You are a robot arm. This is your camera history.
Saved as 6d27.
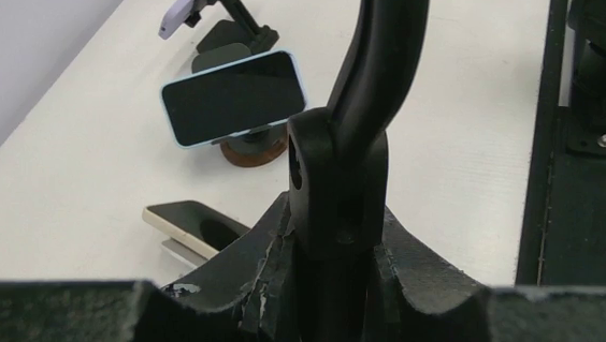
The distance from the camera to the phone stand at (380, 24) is 7.4 centimetres.
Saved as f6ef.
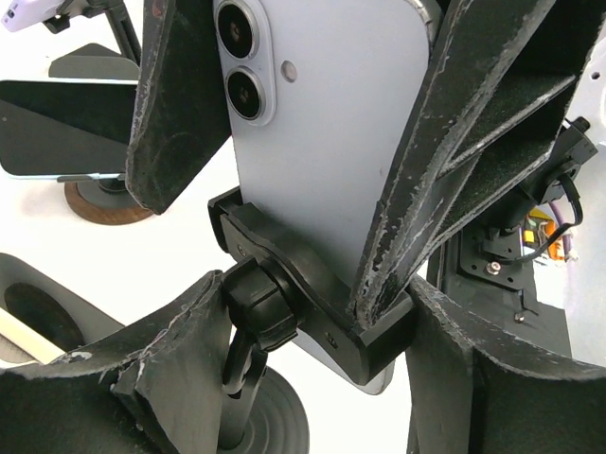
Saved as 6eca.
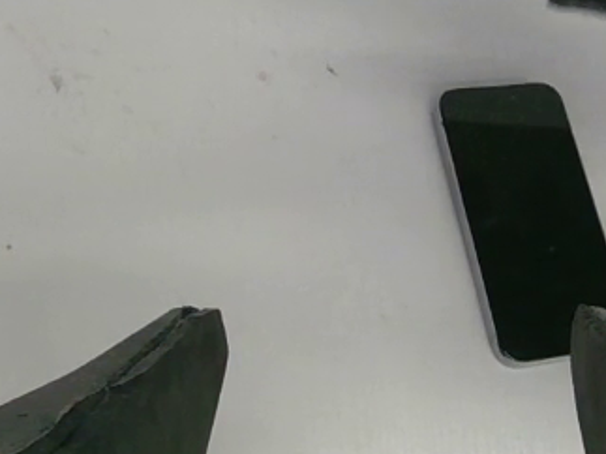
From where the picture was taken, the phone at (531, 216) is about 39.3 centimetres away.
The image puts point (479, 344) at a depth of 37.1 centimetres.
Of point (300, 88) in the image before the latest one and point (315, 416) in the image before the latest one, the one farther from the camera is point (315, 416) in the image before the latest one.
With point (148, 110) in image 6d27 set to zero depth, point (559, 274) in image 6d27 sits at -26.6 centimetres.
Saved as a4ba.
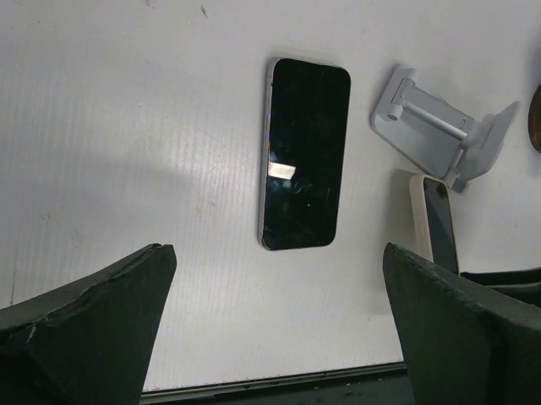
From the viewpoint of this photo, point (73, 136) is 22.0 centimetres away.
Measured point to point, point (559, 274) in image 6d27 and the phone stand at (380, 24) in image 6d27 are 39.8 centimetres apart.
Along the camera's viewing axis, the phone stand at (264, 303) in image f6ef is 11.0 centimetres out.
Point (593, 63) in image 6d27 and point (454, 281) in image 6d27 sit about 46.9 centimetres from each other.
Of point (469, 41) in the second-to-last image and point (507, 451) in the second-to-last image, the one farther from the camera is point (469, 41) in the second-to-last image.
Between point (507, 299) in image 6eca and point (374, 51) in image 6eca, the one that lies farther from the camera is point (374, 51) in image 6eca.
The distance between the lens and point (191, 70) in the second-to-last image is 41.5 centimetres.
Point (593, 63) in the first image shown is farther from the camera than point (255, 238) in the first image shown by 33.8 centimetres.
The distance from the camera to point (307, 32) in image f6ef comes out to 8.7 centimetres.
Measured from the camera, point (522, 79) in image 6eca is 43.5 centimetres away.
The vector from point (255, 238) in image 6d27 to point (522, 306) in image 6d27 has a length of 7.6 centimetres.
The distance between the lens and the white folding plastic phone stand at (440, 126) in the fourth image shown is 34.4 centimetres.
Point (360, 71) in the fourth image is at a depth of 30.5 centimetres.
